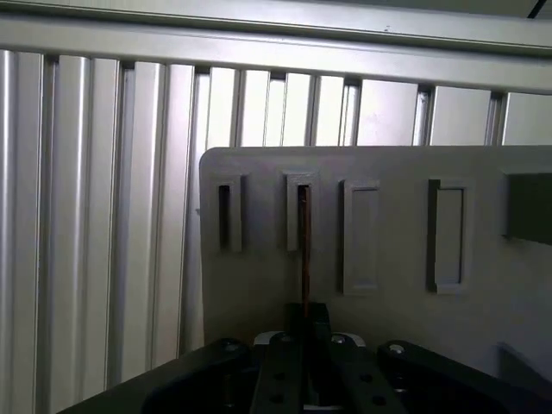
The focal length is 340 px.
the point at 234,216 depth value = 163mm
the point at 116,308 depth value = 188mm
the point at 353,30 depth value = 176mm
